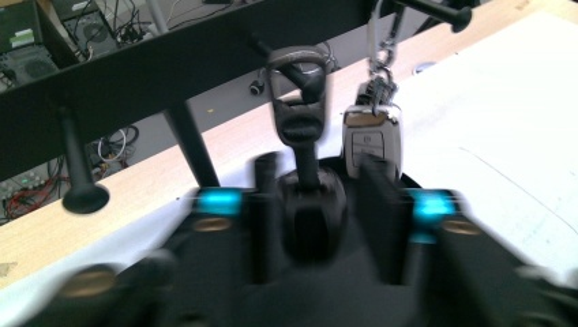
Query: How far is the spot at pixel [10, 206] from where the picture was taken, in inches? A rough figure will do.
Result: Roughly 41 inches from the viewpoint.
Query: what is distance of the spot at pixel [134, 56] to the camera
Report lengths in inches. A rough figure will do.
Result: 4 inches from the camera.
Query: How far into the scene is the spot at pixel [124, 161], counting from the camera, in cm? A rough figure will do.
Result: Close to 114 centimeters.
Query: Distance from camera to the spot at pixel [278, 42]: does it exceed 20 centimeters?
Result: no
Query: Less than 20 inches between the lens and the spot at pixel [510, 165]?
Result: yes
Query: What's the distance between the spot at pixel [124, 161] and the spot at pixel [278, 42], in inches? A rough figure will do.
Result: Estimated: 47 inches.
